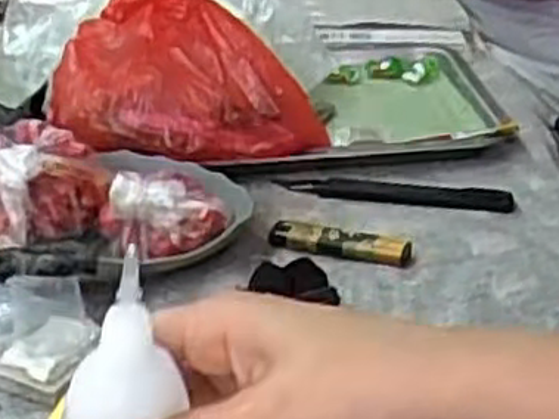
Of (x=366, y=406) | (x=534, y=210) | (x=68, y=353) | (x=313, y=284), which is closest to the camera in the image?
(x=366, y=406)

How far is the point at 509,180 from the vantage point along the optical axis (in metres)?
0.621

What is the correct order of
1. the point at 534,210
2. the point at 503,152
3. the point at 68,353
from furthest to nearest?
the point at 503,152, the point at 534,210, the point at 68,353

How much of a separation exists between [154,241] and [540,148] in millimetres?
284

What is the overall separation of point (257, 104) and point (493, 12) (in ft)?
2.151

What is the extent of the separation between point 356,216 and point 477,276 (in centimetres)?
10.0

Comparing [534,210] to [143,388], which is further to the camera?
[534,210]

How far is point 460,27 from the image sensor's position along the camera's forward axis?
943 millimetres

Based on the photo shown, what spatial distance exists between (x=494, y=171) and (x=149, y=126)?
0.217 metres

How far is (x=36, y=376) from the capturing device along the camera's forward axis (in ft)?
1.507

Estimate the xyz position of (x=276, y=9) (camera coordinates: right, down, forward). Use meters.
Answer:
(-0.002, -0.144, 0.720)

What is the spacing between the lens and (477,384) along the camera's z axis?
334 mm

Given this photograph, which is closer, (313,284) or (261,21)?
(313,284)

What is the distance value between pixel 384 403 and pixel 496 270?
22.1 centimetres

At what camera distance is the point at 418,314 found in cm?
50.9

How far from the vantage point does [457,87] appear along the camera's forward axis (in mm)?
767

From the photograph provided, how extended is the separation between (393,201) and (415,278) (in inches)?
3.39

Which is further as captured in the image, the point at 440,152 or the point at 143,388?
the point at 440,152

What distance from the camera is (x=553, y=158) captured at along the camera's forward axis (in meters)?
0.670

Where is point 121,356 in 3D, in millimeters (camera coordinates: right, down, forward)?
(-48, 46, 327)

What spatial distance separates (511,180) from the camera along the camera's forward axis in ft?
2.034

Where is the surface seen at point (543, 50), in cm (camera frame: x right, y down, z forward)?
(31.9, -19.3, 117.0)

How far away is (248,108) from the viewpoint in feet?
2.030
